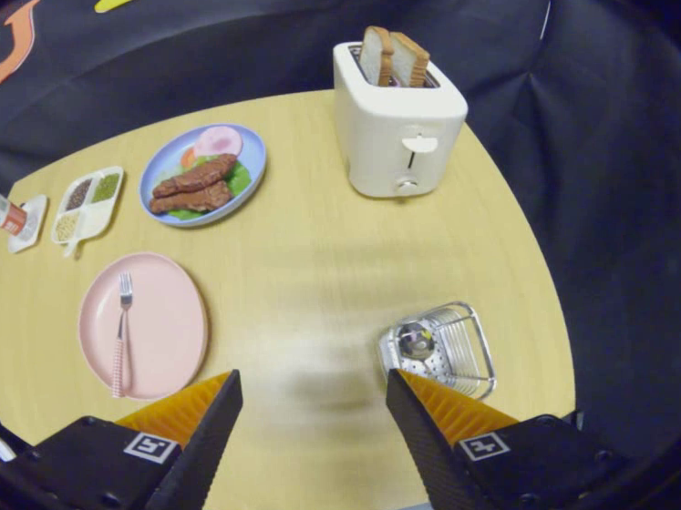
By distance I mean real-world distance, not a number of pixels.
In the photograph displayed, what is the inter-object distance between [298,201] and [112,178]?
34.7 cm

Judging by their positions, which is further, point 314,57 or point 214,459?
point 314,57

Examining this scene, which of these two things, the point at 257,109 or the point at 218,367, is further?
the point at 257,109

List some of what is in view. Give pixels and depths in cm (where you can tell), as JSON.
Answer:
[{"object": "rectangular silver wire cutlery holder", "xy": [447, 345]}, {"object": "round light-wood desk", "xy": [314, 281], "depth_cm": 34.3}, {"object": "round pale-pink plate", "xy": [159, 327], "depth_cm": 29.9}]

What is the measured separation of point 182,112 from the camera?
548mm

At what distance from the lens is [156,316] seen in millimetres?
304

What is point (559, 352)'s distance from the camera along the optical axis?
292 millimetres

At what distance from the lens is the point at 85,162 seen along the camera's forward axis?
0.422 m

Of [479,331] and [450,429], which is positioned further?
[479,331]

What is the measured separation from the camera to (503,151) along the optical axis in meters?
0.849

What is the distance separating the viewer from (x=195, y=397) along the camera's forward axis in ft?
0.340

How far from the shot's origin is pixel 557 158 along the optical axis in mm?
628

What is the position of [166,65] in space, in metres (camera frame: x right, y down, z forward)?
(-0.364, -0.469, 0.408)

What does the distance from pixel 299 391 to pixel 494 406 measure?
0.231 m

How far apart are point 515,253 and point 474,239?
7.0 centimetres

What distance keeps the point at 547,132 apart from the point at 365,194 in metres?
0.694

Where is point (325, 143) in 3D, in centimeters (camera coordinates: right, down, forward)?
(-2.2, -20.7, 44.5)

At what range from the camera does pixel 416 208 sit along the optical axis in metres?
0.395
